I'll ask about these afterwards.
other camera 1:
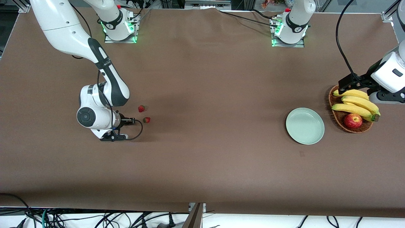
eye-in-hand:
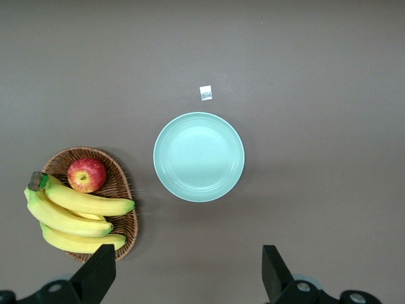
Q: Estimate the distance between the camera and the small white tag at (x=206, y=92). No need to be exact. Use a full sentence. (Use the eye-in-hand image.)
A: Looking through the camera, the small white tag at (x=206, y=92) is about 55 cm away.
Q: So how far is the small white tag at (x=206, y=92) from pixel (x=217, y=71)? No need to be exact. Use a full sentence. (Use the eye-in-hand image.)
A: Between the small white tag at (x=206, y=92) and pixel (x=217, y=71), the distance is 5 cm.
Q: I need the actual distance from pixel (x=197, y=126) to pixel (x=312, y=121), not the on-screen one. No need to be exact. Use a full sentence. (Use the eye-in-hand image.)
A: A string stretched from pixel (x=197, y=126) to pixel (x=312, y=121) would measure 25 cm.
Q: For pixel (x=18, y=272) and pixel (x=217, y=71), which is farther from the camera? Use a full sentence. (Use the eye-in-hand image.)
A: Of pixel (x=18, y=272) and pixel (x=217, y=71), the more remote from the camera is pixel (x=18, y=272).
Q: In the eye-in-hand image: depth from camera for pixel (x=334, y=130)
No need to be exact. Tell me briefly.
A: The camera's distance to pixel (x=334, y=130) comes out to 54 cm.
